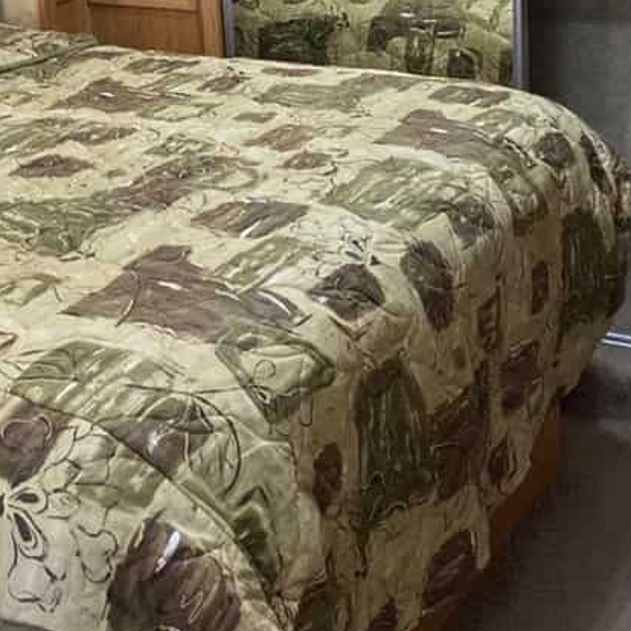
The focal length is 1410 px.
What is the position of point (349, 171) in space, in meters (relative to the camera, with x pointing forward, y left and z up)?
(2.55, -0.06, 0.26)

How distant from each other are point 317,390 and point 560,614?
1029 mm

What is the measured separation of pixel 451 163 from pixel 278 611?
1.08m

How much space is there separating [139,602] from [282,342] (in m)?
0.44

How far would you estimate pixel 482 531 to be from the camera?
7.84 feet

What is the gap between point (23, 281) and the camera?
6.95 feet

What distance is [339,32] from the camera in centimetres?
382

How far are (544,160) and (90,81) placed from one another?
1.16 m

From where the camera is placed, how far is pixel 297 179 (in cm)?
252

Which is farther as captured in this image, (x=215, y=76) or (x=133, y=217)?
(x=215, y=76)

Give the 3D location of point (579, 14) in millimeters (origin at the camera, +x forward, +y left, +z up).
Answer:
(4135, -788, 896)

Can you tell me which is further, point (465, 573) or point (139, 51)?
point (139, 51)

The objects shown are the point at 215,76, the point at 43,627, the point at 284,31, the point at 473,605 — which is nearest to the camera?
the point at 43,627

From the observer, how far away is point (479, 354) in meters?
2.38

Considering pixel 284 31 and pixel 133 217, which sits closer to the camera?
pixel 133 217

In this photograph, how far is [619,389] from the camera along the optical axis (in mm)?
3384

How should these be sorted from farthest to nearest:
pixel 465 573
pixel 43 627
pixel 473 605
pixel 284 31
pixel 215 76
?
pixel 284 31 → pixel 215 76 → pixel 473 605 → pixel 465 573 → pixel 43 627

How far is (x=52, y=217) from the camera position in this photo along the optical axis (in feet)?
7.88

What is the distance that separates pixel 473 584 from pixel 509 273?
2.14 ft

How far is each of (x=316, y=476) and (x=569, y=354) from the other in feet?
3.53

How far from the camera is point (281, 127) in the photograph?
9.37 feet

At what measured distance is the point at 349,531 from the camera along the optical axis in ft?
6.50

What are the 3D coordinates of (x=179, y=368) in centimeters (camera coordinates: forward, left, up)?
(183, 17, -7)
